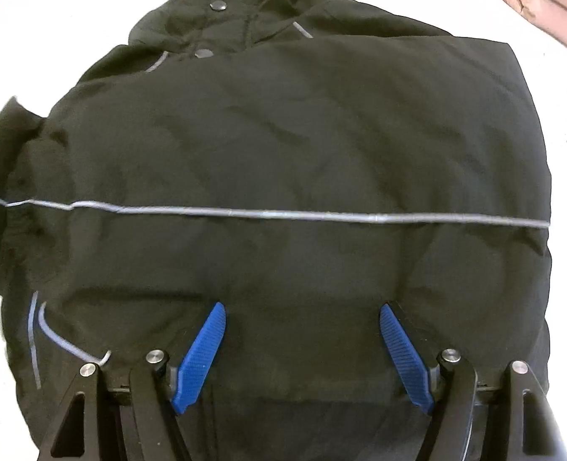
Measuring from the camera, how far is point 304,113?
150 millimetres

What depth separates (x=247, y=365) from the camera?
0.133m

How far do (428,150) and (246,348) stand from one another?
0.526 feet

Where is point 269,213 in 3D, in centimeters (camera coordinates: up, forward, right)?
(0.9, 14.1, -0.8)

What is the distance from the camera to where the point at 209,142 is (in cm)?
15.2

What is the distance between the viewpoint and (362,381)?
0.124 meters

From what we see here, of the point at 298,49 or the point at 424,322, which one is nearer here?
the point at 424,322

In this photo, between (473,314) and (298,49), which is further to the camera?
(298,49)

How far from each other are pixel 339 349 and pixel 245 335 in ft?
0.176

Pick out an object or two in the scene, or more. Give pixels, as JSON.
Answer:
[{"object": "collar snaps", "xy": [219, 6]}]

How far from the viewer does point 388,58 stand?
0.150 metres

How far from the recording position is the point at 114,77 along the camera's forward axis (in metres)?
0.190

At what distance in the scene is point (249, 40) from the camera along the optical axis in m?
0.171

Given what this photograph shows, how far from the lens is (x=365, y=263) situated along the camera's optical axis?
13.2 cm

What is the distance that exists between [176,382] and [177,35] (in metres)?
0.266

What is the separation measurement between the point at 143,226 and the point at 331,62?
0.173 metres

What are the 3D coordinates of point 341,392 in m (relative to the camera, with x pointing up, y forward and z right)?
(-0.093, 0.125, 0.032)

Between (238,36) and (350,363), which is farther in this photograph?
(238,36)
